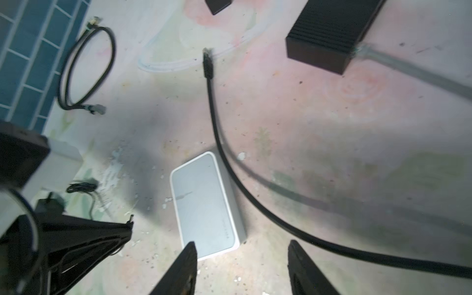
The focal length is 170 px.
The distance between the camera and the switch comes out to 19 centimetres.
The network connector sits 24 centimetres from the camera.
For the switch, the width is 7 centimetres.
